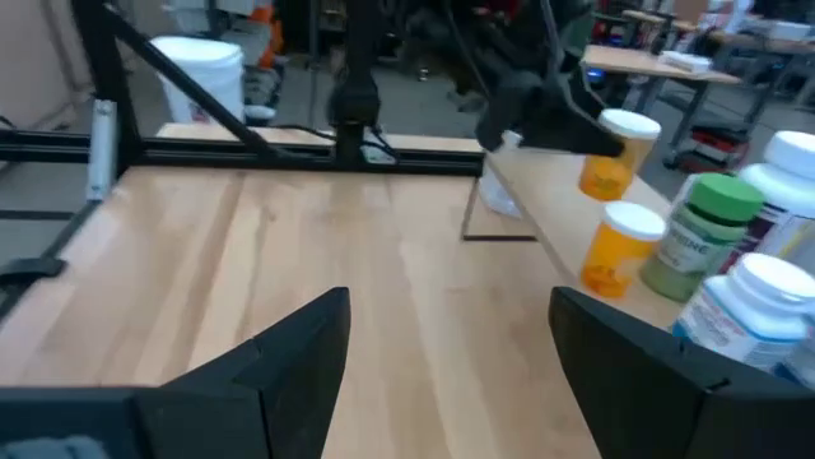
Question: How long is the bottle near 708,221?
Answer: 10.1 centimeters.

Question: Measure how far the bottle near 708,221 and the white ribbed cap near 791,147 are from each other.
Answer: 7.8 centimeters.

